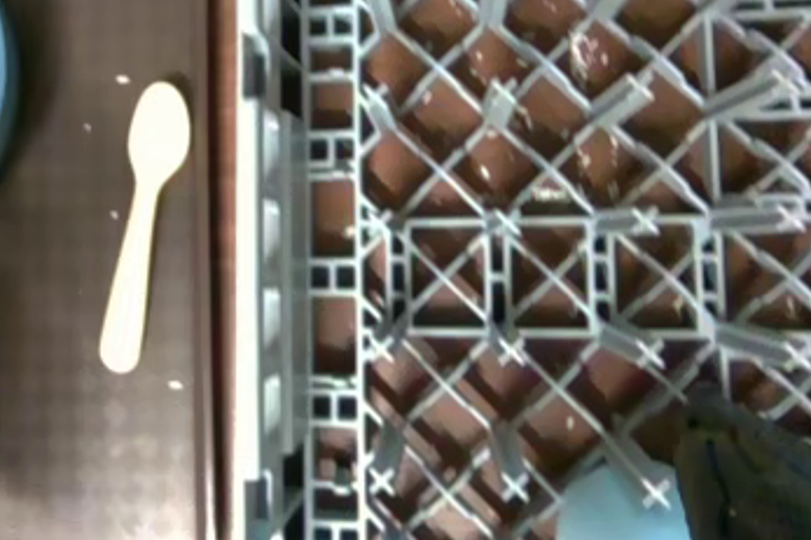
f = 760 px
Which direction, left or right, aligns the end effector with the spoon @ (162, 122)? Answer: left
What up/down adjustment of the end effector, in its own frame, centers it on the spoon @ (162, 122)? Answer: down: 2.8 inches
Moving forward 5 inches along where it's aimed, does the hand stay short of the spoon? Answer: yes
